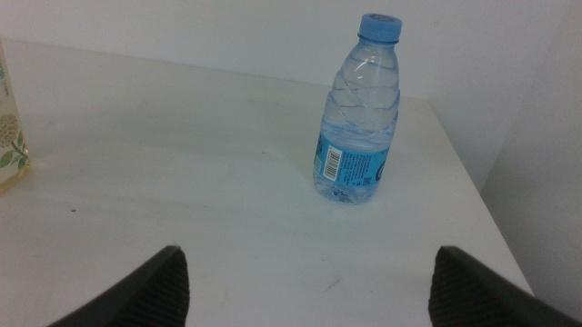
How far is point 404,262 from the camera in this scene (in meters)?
0.337

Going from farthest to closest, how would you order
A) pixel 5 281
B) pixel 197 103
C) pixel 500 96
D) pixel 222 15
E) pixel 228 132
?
pixel 500 96
pixel 222 15
pixel 197 103
pixel 228 132
pixel 5 281

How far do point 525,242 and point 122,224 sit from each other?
20.53 inches

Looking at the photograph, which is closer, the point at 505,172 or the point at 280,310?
the point at 280,310

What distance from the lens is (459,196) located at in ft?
1.414

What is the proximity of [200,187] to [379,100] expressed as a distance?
18.0 centimetres

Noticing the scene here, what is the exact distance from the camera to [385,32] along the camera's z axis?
0.308 metres

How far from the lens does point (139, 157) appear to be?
0.410 m

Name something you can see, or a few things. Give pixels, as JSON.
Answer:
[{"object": "water bottle", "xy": [360, 118]}]

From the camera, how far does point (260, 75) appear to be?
0.634m

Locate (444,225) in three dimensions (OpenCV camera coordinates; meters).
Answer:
(0.143, 0.059, 0.386)

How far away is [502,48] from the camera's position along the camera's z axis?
0.595 meters

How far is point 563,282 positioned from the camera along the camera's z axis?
0.487 meters

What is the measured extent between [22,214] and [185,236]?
0.423ft

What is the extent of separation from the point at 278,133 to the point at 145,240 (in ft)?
0.722

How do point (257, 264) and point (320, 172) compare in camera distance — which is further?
point (320, 172)

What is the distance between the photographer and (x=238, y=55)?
2.040 ft

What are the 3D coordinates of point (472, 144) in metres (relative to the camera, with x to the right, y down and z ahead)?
(0.297, -0.029, 0.678)
